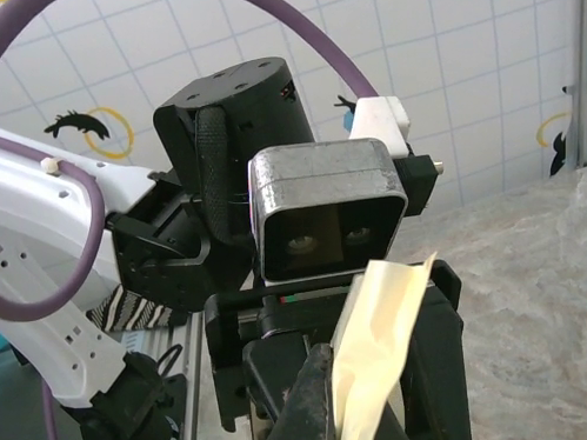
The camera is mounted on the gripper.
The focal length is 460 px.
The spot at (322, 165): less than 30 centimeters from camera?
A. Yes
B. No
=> A
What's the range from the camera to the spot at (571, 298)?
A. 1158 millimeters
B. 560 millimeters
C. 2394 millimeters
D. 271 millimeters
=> B
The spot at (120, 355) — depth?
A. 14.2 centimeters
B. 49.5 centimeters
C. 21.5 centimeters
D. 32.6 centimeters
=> B
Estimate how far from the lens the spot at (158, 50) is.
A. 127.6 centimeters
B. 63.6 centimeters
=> B
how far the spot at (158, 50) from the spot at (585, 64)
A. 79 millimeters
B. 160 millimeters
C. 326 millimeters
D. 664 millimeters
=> D
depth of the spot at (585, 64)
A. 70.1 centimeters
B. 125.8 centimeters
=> A
